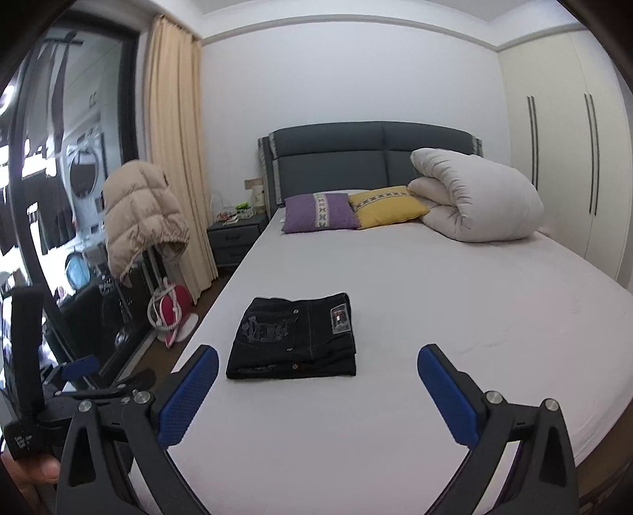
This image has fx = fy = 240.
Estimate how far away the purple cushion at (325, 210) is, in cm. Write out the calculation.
Real span ≈ 38.5 cm
Endpoints: (285, 214), (352, 209)
Span in the image = √((352 − 285)² + (214 − 209)²) = 67 px
Distance = focal length × real span ÷ span in the image = 240 × 38.5 ÷ 67 = 137.9 cm
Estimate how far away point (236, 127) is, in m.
1.801
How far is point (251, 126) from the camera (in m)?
1.805
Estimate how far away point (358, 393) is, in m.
0.382
